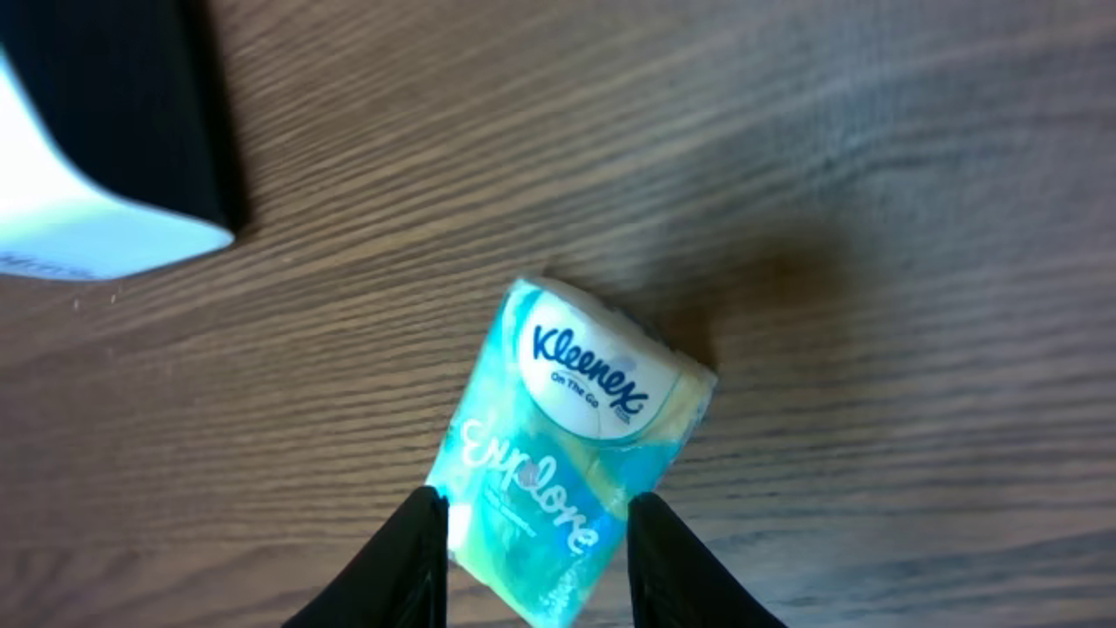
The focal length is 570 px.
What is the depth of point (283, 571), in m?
0.21
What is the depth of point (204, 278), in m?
0.21
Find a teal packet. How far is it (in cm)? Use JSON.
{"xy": [579, 412], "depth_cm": 12.2}
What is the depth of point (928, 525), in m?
0.13
